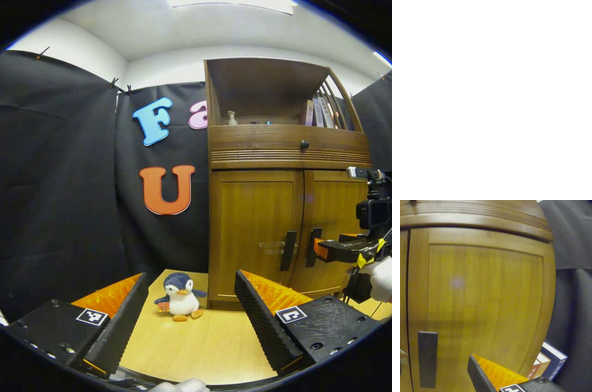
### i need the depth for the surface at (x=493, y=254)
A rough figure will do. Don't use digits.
two hundred sixteen millimetres

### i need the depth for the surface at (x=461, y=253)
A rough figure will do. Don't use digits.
one hundred ninety-nine millimetres

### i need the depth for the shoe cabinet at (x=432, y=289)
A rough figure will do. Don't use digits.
one hundred eighty-nine millimetres

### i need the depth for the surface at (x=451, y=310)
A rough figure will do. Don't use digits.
two hundred two millimetres

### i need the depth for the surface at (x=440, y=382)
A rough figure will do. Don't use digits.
two hundred seventeen millimetres

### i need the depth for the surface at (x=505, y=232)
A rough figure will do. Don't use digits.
two hundred twenty-six millimetres

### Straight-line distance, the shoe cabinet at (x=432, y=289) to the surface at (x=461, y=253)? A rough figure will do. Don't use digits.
eighty millimetres

